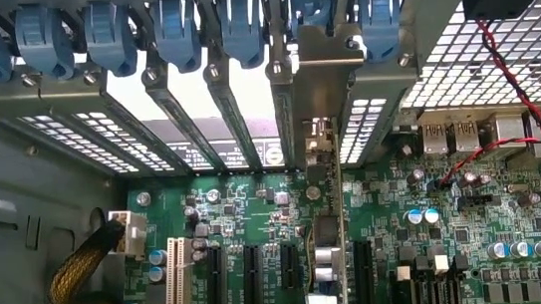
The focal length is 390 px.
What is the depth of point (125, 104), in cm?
14.0
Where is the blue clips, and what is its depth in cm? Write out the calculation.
Position in the image: (179, 22)
Opposite edges: (156, 38), (196, 30)
Apparent size = √((196 − 156)² + (38 − 30)²) = 41 px
Physical size ≈ 1.2 cm
Distance = focal length × physical size ÷ apparent size = 390 × 1.2 ÷ 41 = 11.4 cm
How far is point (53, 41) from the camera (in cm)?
11.5
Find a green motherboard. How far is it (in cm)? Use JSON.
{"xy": [532, 211], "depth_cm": 22.3}
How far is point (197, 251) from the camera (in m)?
0.217
